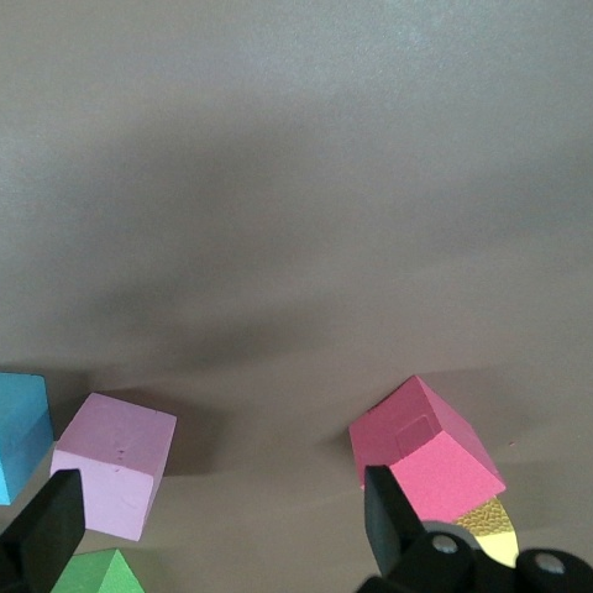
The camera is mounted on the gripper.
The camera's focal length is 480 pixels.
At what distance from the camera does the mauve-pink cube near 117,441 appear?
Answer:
Looks like 0.301 m.
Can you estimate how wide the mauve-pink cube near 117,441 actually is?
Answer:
That'd be about 0.066 m.
